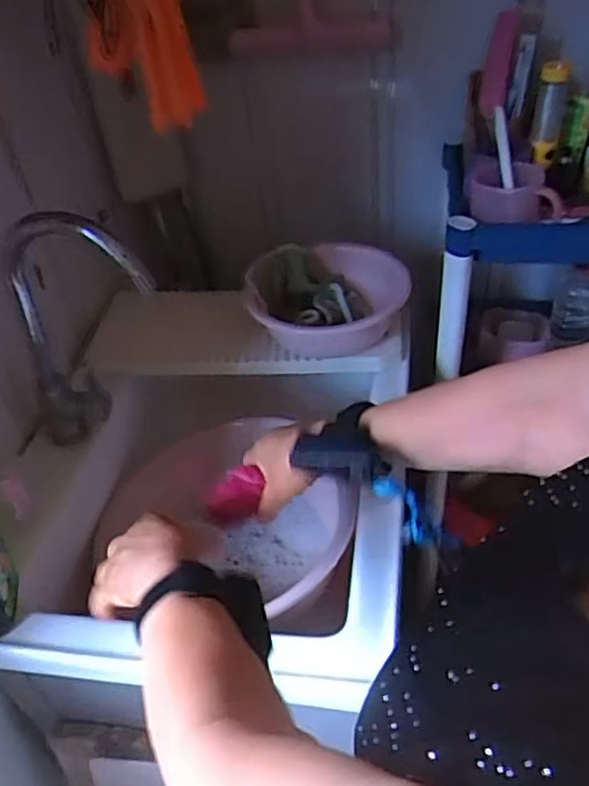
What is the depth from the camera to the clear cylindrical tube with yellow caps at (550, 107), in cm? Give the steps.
Opposite edges: (559, 59), (540, 166)
Physical span across the line of sight ~ 14.3 cm
Span in pixels = sqrt((559 - 540)**2 + (166 - 59)**2) = 109 px
Focal length ~ 660 px
Distance = focal length * physical span / span in pixels = 660 * 14.3 / 109 = 86.6 cm
